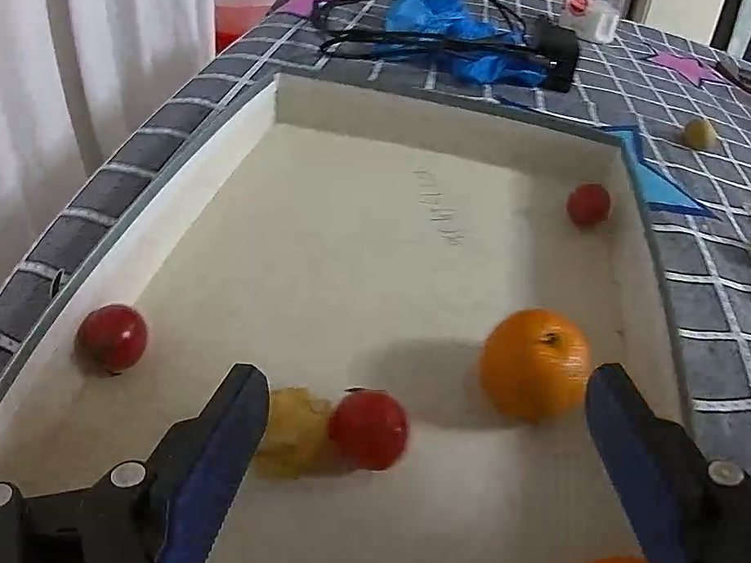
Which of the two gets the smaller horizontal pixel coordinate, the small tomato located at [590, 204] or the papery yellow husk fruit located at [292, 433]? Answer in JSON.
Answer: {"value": "the papery yellow husk fruit"}
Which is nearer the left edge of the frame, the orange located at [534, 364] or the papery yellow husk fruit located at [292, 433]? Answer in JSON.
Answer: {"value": "the papery yellow husk fruit"}
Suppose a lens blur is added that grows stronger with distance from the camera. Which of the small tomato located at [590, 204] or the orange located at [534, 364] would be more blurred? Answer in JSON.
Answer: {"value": "the small tomato"}
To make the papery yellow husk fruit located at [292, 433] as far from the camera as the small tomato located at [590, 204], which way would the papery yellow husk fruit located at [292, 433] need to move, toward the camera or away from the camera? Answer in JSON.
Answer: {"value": "away from the camera"}
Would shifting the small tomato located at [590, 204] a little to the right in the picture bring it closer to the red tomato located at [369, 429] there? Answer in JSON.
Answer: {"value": "no"}
